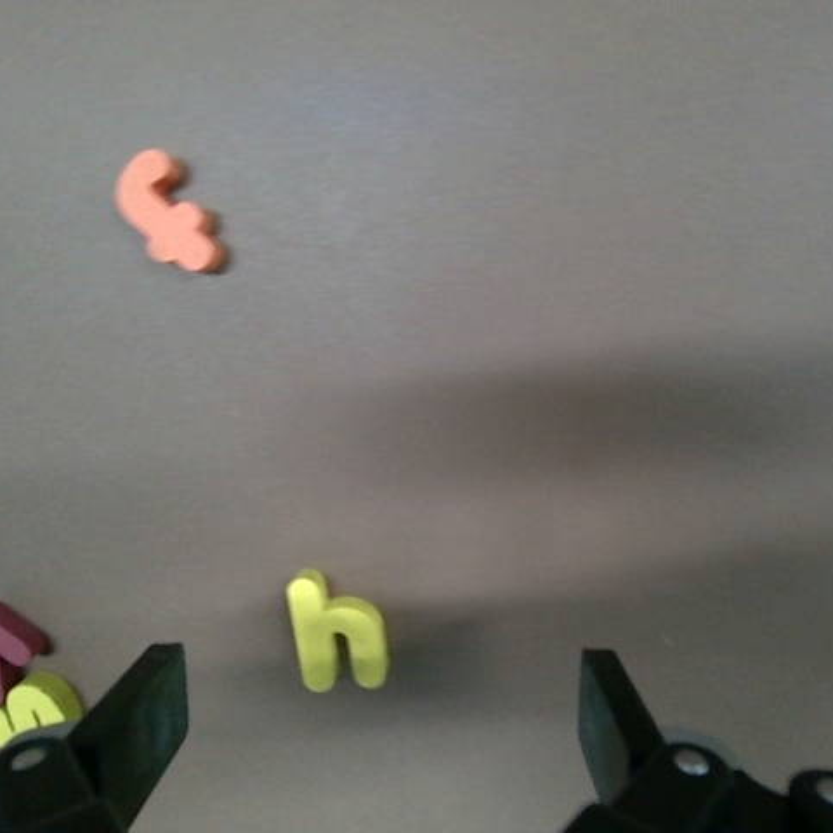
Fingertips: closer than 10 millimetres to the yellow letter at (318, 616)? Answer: no
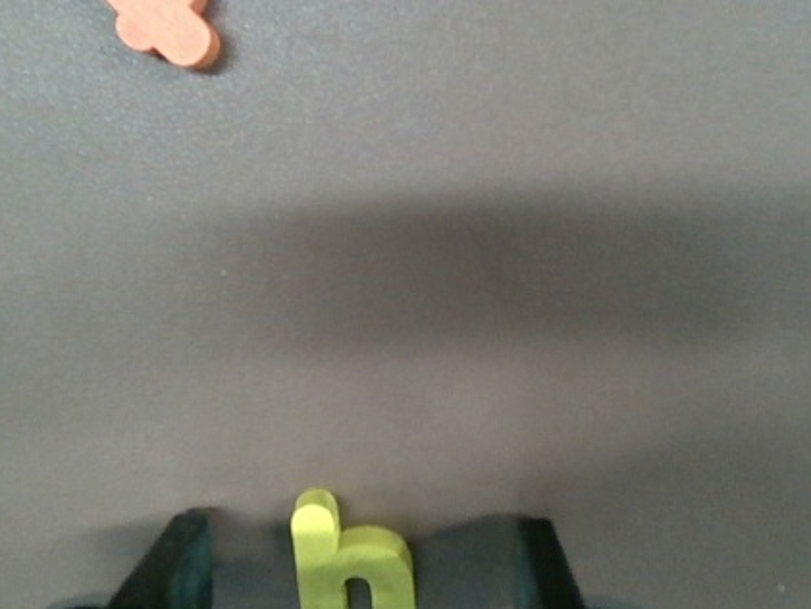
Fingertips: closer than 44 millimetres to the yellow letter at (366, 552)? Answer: yes
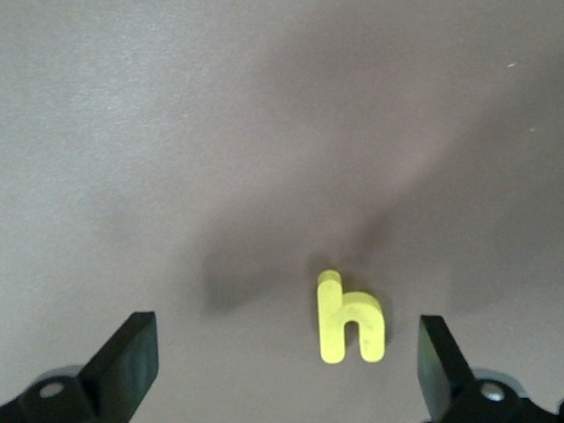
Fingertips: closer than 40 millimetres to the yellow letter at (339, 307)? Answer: yes
